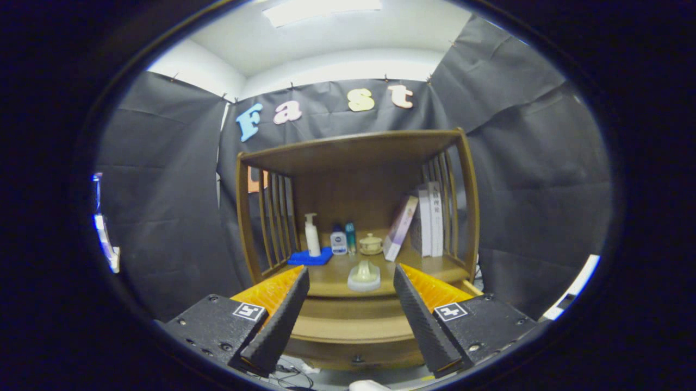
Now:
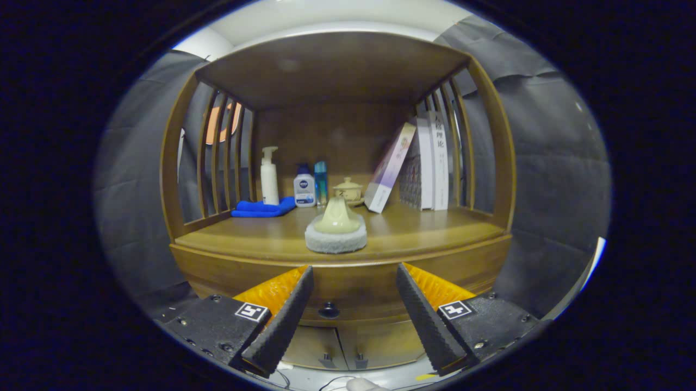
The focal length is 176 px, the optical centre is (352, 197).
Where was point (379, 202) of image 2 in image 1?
[392, 254]
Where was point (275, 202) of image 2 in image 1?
[318, 254]
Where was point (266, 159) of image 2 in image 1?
[309, 223]
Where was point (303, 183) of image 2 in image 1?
[338, 239]
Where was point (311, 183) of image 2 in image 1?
[344, 239]
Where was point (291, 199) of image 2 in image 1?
[329, 249]
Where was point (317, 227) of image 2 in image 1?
[353, 279]
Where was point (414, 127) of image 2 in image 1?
[417, 198]
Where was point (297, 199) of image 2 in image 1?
[334, 249]
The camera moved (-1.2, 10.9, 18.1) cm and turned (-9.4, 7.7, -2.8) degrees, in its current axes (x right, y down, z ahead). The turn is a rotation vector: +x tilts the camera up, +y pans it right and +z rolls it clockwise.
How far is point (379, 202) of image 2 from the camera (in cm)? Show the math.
Same point in image 1: (392, 254)
Lens distortion: too large to triangulate
Depth ≈ 37.5 cm
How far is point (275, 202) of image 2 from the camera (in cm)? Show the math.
Same point in image 1: (318, 254)
Lens distortion: too large to triangulate
Depth ≈ 44.6 cm
